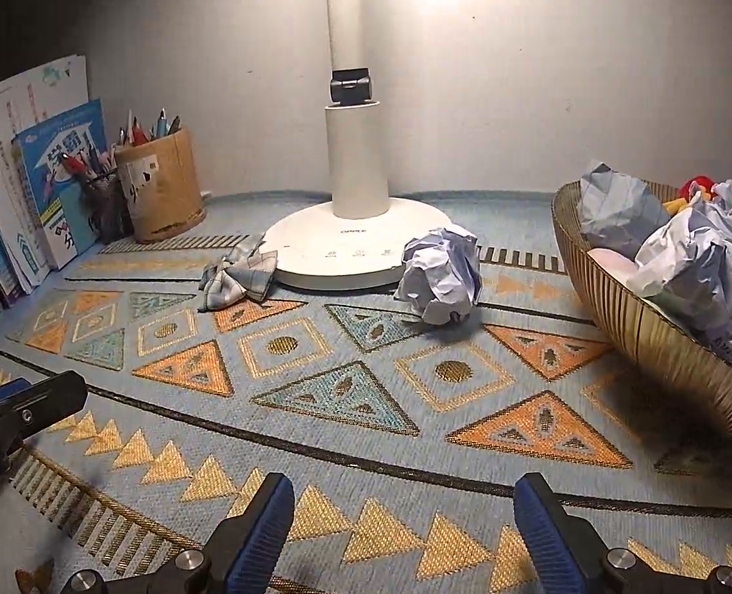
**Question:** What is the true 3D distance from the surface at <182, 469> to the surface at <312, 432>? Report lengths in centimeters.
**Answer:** Around 6.7 centimeters

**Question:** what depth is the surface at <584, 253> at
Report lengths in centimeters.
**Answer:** Around 14.7 centimeters

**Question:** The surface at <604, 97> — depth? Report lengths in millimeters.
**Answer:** Around 278 millimeters

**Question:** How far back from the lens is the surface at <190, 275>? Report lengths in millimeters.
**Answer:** Around 328 millimeters

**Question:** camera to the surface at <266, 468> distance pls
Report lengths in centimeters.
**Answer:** Around 15.7 centimeters

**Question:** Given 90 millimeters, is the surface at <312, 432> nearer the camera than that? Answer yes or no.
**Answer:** No

